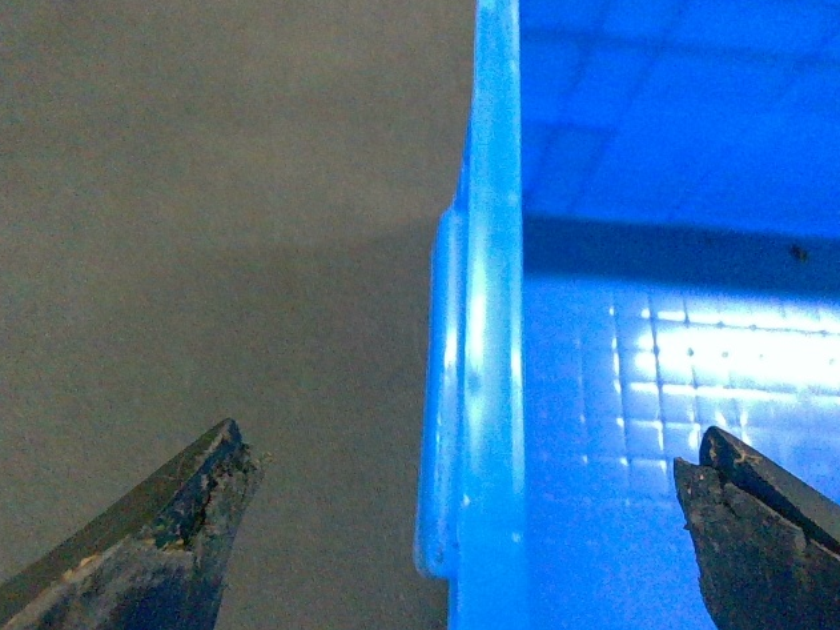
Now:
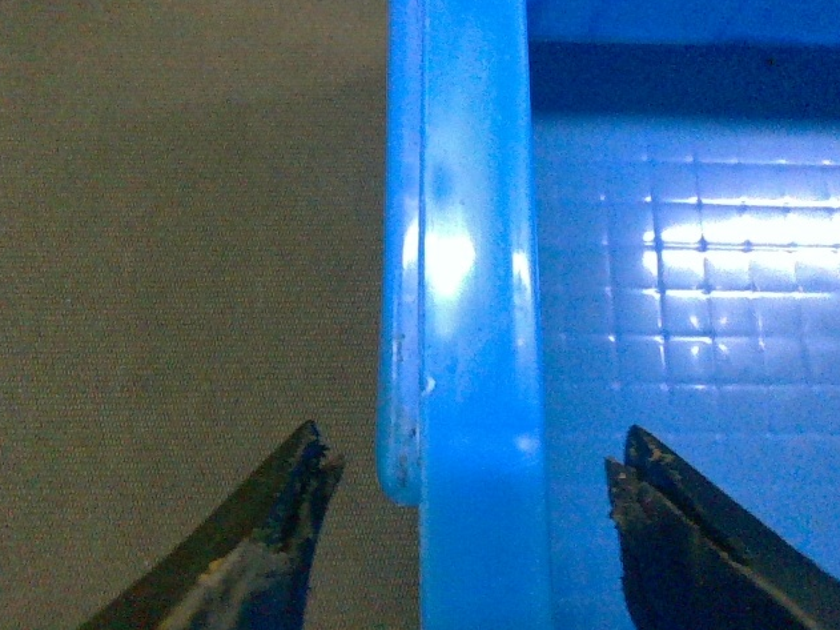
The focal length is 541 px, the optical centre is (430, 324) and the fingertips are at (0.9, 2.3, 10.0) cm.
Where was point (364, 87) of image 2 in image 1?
[389, 241]
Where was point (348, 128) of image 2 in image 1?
[375, 273]
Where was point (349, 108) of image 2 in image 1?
[377, 257]
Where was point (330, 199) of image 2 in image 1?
[359, 329]
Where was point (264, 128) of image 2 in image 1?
[309, 270]
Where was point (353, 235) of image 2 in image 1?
[375, 361]
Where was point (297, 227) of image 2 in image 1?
[331, 351]
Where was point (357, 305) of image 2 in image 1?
[376, 420]
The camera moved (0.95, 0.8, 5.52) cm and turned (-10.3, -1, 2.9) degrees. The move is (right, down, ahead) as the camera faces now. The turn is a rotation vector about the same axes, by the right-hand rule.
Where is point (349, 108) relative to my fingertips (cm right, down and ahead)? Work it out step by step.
In image 1: (377, 257)
Lens distortion: small
Without the rotation = (377, 257) rotated by (10.3, 1, -2.9) degrees = (379, 158)
Shift in y = 158 - 108 = 50 px
Pixels from centre = 158 - 324 = -166 px
Depth = (focal length * move down - pixels from centre * move ahead) / shift = (541 * 0.8 - (-166) * 5.52) / 50 = (432.8 - (-916.32)) / 50 = 1349.12 / 50 = 27.0 cm
Right of the camera = (x - centre x) * depth / focal length = (349 - 430) * 27.0 / 541 = -4.0 cm
Down from the camera = (y - centre y) * depth / focal length = (108 - 324) * 27.0 / 541 = -10.8 cm
Offset = (right, down, depth) - fingertips = (-4.0, -10.8, 27.0) - (0.9, 2.3, 10.0) = (-4.9, -13.1, 17.0) cm
If I closed now, would that point be between the fingertips? no
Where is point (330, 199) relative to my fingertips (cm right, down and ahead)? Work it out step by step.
In image 1: (359, 329)
Lens distortion: small
Without the rotation = (359, 329) rotated by (10.3, 1, -2.9) degrees = (366, 234)
Shift in x = 366 - 330 = 36 px
Pixels from centre = 366 - 430 = -64 px
Depth = (focal length * move right - pixels from centre * move ahead) / shift = (541 * 0.95 - (-64) * 5.52) / 36 = (513.95 - (-353.28)) / 36 = 867.23 / 36 = 24.1 cm
Right of the camera = (x - centre x) * depth / focal length = (330 - 430) * 24.1 / 541 = -4.5 cm
Down from the camera = (y - centre y) * depth / focal length = (199 - 324) * 24.1 / 541 = -5.6 cm
Offset = (right, down, depth) - fingertips = (-4.5, -5.6, 24.1) - (0.9, 2.3, 10.0) = (-5.4, -7.9, 14.1) cm
If I closed now, would that point be between the fingertips? no
